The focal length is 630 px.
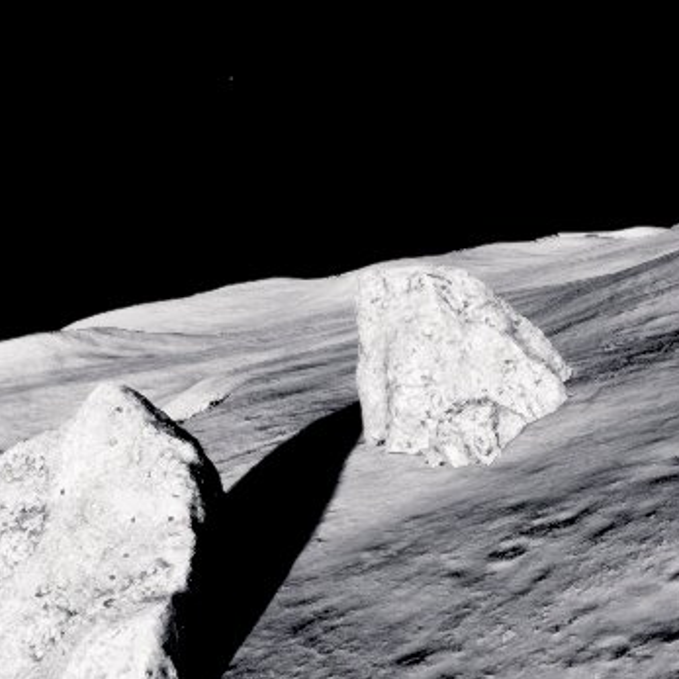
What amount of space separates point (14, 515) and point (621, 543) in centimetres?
1149

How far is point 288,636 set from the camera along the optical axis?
12.2m

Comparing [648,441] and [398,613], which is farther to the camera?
[648,441]

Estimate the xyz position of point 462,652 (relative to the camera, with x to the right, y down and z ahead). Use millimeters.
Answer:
(1863, 4572, 9187)

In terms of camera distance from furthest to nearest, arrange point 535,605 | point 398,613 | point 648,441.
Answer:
point 648,441, point 398,613, point 535,605

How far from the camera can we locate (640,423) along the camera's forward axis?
1498 centimetres

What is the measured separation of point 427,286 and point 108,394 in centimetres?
969

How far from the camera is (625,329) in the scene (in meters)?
29.0

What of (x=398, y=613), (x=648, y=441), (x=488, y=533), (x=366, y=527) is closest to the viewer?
(x=398, y=613)

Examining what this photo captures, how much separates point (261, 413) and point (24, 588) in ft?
106

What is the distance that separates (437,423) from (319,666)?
8.83 meters

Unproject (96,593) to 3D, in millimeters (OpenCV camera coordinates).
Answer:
(-4133, 4456, 11889)

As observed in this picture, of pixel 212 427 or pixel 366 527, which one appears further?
pixel 212 427

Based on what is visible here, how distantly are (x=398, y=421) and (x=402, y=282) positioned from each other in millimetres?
5037

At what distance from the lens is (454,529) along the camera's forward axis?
13.5 meters

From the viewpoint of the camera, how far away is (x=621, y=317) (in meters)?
33.3

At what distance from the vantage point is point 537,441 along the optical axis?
56.4 feet

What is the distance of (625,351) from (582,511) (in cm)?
1421

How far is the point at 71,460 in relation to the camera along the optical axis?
13.8m

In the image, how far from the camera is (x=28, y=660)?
11.1 meters

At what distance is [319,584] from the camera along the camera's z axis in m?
14.0

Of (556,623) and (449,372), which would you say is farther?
(449,372)

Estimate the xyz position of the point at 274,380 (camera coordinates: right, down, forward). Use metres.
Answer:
(-6.52, 4.49, 70.56)
